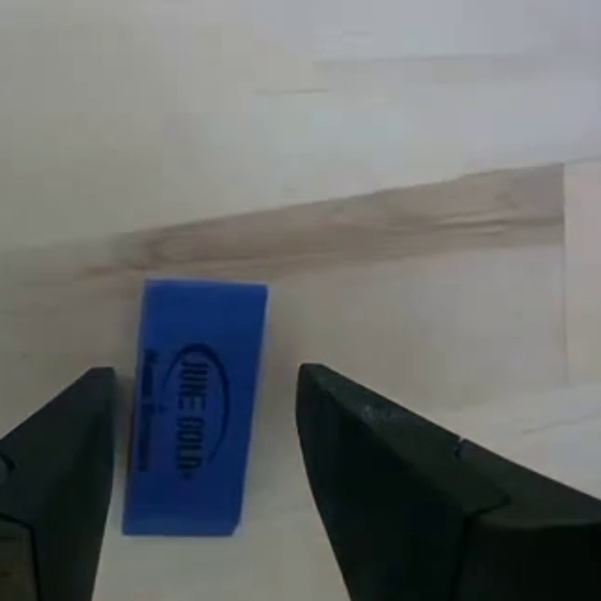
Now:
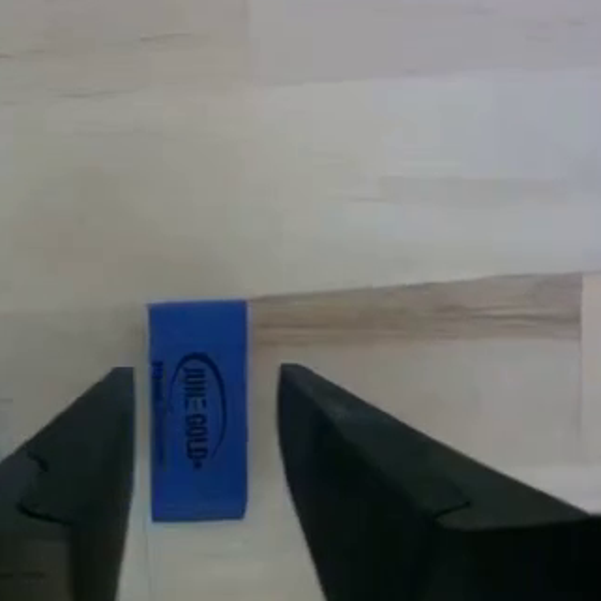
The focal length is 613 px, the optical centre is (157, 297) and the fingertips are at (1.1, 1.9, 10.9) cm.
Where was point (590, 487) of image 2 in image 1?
[576, 414]
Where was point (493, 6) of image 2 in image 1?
out of view
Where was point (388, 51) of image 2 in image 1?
out of view
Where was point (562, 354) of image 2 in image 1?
[542, 263]
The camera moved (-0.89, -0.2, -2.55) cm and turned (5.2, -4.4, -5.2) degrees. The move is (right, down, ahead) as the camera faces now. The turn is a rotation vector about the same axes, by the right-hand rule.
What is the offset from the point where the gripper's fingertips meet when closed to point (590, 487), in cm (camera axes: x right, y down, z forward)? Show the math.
Match in image 1: (576, 414)
Lens distortion: small
Corrected for the turn = (576, 414) rotated by (-5.2, 4.4, 5.2) degrees = (645, 525)
Disparity in x = 645 - 590 = 55 px
Pixels from centre = 645 - 157 = 488 px
Depth = (focal length · move right - pixels from centre · move ahead) / disparity = (613 · (-0.89) - 488 · (-2.55)) / 55 = (-545.57 - (-1244.4)) / 55 = 698.83 / 55 = 12.7 cm
Right of the camera = (x - centre x) · depth / focal length = (590 - 157) · 12.7 / 613 = 9.0 cm
Down from the camera = (y - centre y) · depth / focal length = (487 - 297) · 12.7 / 613 = 3.9 cm
Offset = (right, down, depth) - fingertips = (9.0, 3.9, 12.7) - (1.1, 1.9, 10.9) = (7.9, 2.0, 1.8) cm
Between the fingers? no
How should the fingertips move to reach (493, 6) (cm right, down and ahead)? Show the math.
Match in image 1: out of view, so can't triangulate
Estimated depth ≈ 12.0 cm
Right of the camera ≈ 6.7 cm
Down from the camera ≈ -5.8 cm
Offset = (right, down, depth) - fingertips = (6.7, -5.8, 12.0) - (1.1, 1.9, 10.9) = (5.6, -7.7, 1.1) cm
Between the fingers? no
